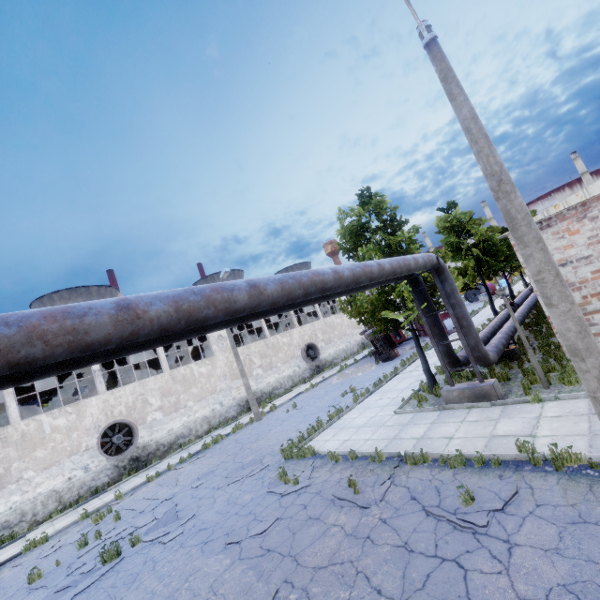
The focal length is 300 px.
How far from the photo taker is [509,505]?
5418 millimetres

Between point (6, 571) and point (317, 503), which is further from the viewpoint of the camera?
point (6, 571)

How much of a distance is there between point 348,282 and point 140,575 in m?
9.09

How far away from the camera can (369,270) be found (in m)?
7.28

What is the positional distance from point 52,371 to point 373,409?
41.0 ft

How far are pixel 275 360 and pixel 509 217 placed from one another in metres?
25.0

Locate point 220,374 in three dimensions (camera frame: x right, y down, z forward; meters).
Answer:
(-6.48, 6.10, 24.55)

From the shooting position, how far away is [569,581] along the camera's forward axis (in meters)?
3.87

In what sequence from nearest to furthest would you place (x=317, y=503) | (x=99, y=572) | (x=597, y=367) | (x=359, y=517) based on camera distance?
(x=597, y=367) < (x=359, y=517) < (x=317, y=503) < (x=99, y=572)

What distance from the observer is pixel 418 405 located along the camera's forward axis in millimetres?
12008

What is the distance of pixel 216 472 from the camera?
13.2 meters

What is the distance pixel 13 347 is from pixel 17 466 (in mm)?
19526

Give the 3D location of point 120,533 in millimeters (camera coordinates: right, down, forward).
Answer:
(-6372, 8302, 10648)

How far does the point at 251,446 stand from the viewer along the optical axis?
15094 mm

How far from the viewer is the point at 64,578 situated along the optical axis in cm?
897

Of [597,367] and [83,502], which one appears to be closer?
[597,367]

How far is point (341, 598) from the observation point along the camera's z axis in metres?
4.86

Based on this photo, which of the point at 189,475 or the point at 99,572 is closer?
the point at 99,572

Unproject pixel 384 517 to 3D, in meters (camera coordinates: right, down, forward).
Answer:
(1.79, 4.60, 6.34)

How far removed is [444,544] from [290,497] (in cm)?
475

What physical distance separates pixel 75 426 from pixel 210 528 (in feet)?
45.8

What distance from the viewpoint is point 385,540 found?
5715mm

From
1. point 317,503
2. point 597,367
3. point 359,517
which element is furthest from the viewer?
point 317,503
